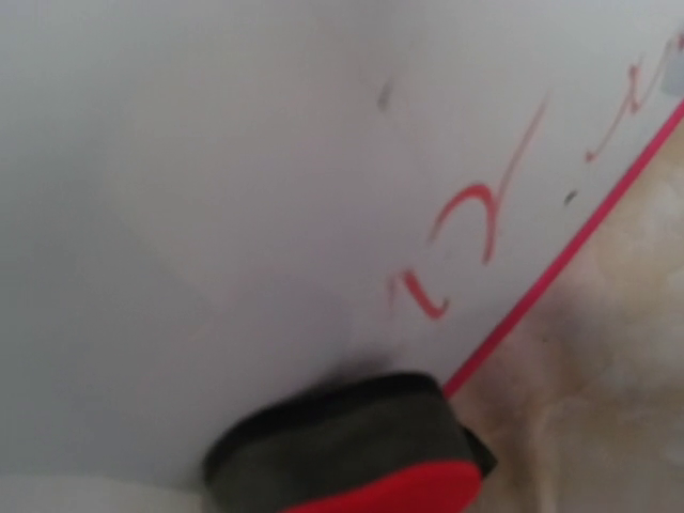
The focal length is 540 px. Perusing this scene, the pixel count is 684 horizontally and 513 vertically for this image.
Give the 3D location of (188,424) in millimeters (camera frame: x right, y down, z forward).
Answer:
(-22, 25, 77)

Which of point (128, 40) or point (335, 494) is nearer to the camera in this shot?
point (128, 40)

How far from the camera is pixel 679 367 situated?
0.438 feet

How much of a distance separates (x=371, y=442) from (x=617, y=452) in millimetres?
93

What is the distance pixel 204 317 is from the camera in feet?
0.217

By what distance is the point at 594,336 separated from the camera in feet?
0.457

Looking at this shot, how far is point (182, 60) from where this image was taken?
0.151 ft

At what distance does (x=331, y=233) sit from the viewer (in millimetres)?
70

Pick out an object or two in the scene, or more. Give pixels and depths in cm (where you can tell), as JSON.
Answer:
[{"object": "red strokes", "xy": [491, 219]}, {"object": "eraser", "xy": [353, 449], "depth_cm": 7.2}]

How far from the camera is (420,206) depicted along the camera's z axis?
0.255ft

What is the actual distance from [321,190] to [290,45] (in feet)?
0.062

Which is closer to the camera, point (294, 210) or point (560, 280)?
point (294, 210)

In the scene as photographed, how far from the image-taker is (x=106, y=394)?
0.212 feet

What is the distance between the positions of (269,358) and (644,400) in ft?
0.362

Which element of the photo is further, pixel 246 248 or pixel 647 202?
pixel 647 202

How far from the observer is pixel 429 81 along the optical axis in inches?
2.53

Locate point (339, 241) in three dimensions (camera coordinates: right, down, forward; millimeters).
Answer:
(0, -2, 72)

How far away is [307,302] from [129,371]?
0.025 meters
